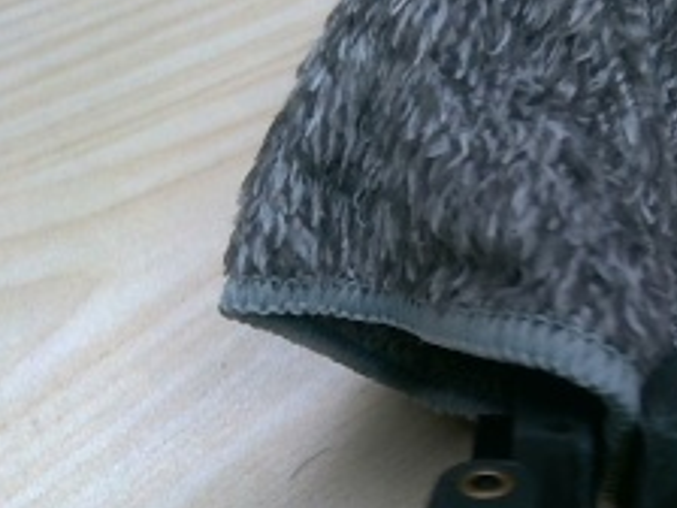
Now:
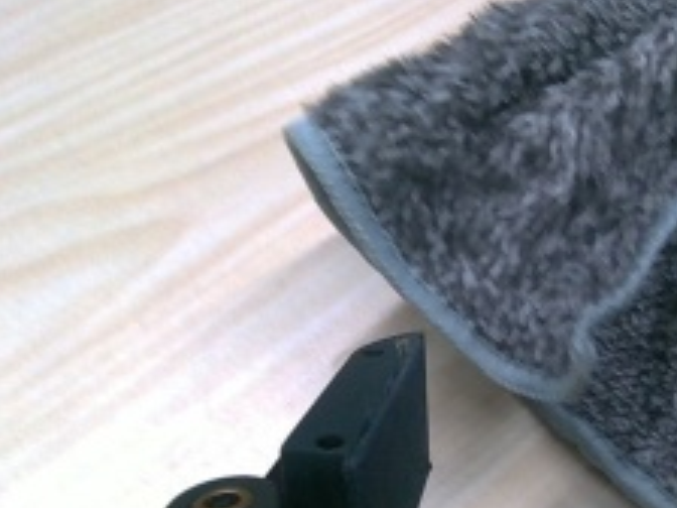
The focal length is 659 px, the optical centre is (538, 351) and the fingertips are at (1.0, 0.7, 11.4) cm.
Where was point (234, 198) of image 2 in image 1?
[161, 245]
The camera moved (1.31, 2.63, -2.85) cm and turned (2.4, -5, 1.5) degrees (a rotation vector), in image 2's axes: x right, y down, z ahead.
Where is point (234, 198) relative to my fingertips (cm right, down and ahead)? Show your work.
In image 1: (161, 245)
Lens distortion: small
Corrected for the turn = (161, 245) rotated by (-2.4, 5, -1.5) degrees = (234, 286)
Parallax in y = 286 - 198 = 88 px
Pixels from centre = 286 - 351 = -65 px
Depth = (focal length * move down - pixels from centre * move ahead) / parallax = (659 * 2.63 - (-65) * (-2.85)) / 88 = (1733.17 - 185.25) / 88 = 1547.92 / 88 = 17.6 cm
Right of the camera = (x - centre x) * depth / focal length = (234 - 538) * 17.6 / 659 = -8.1 cm
Down from the camera = (y - centre y) * depth / focal length = (198 - 351) * 17.6 / 659 = -4.1 cm
From the fingertips = (right, down, depth) - fingertips = (-8.1, -4.1, 17.6) - (1.0, 0.7, 11.4) = (-9.1, -4.8, 6.2) cm
Between the fingers? no
